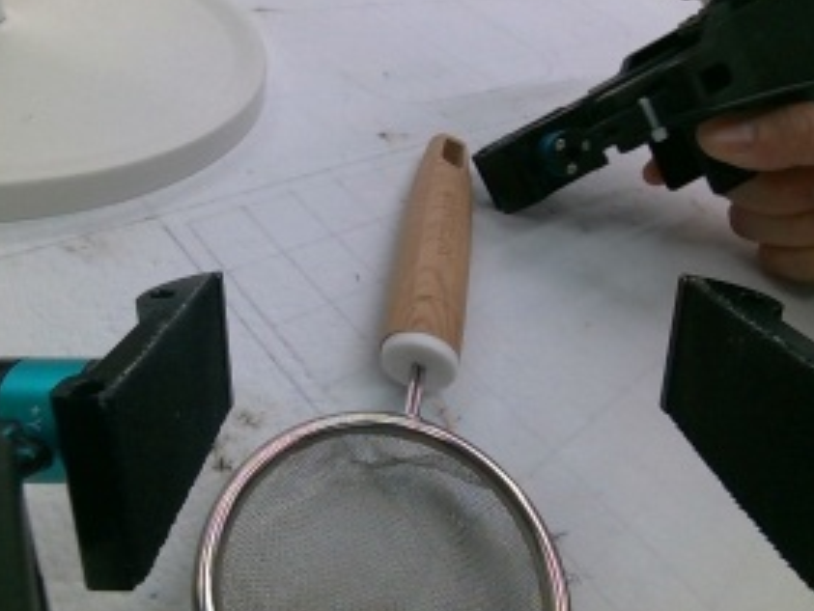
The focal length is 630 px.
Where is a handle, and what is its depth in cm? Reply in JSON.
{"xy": [424, 325], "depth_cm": 15.8}
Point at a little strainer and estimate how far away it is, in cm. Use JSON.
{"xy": [378, 534], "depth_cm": 13.6}
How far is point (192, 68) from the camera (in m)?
0.242
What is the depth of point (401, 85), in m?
0.301
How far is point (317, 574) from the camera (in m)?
0.127
